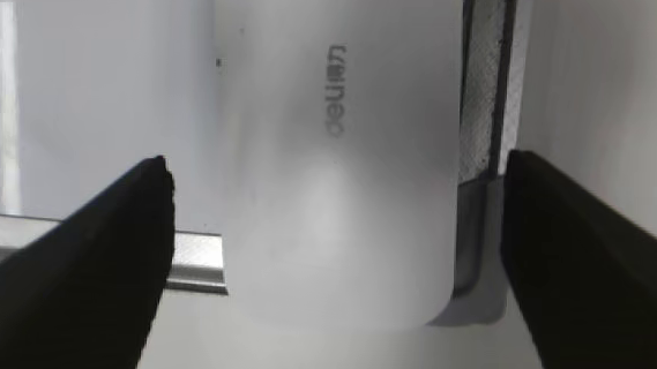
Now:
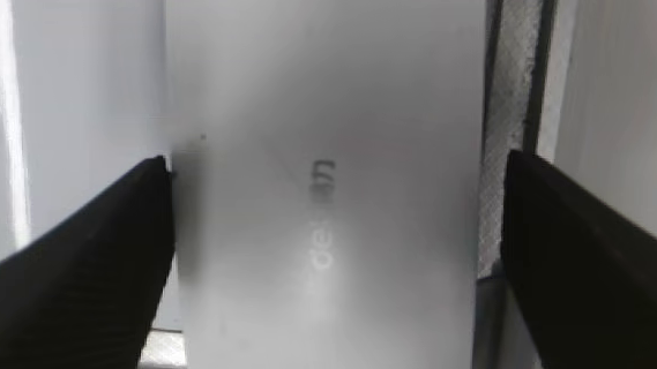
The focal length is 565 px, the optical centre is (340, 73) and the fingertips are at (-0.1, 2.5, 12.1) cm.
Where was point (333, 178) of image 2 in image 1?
[344, 61]
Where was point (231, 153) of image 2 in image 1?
[263, 44]
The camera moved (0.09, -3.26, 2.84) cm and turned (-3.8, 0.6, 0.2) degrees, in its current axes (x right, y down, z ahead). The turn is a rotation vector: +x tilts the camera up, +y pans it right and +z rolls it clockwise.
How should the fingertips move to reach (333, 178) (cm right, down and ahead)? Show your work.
Same point in image 1: (344, 61)
Lens distortion: small
With the camera's turn undone = (344, 61) rotated by (3.8, -0.6, -0.2) degrees = (338, 23)
Disparity in y = 23 - 178 = -155 px
Pixels from centre = 23 - 73 = -50 px
Depth = (focal length * move down - pixels from centre * move ahead) / disparity = (565 * (-3.26) - (-50) * 2.84) / (-155) = (-1841.9 - (-142)) / (-155) = -1699.9 / (-155) = 11.0 cm
Right of the camera = (x - centre x) * depth / focal length = (333 - 340) * 11.0 / 565 = -0.1 cm
Down from the camera = (y - centre y) * depth / focal length = (178 - 73) * 11.0 / 565 = 2.0 cm
From the fingertips = (right, down, depth) - fingertips = (-0.1, 2.0, 11.0) - (-0.1, 2.5, 12.1) = (0.0, -0.5, -1.1) cm
Between the fingers? yes
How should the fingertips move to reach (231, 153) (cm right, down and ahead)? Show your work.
Same point in image 1: (263, 44)
Lens distortion: small
With the camera's turn undone = (263, 44) rotated by (3.8, -0.6, -0.2) degrees = (256, 6)
Disparity in y = 6 - 153 = -147 px
Pixels from centre = 6 - 73 = -67 px
Depth = (focal length * move down - pixels from centre * move ahead) / disparity = (565 * (-3.26) - (-67) * 2.84) / (-147) = (-1841.9 - (-190.28)) / (-147) = -1651.62 / (-147) = 11.2 cm
Right of the camera = (x - centre x) * depth / focal length = (231 - 340) * 11.2 / 565 = -2.2 cm
Down from the camera = (y - centre y) * depth / focal length = (153 - 73) * 11.2 / 565 = 1.6 cm
From the fingertips = (right, down, depth) - fingertips = (-2.2, 1.6, 11.2) - (-0.1, 2.5, 12.1) = (-2.1, -0.9, -0.9) cm
Between the fingers? maybe
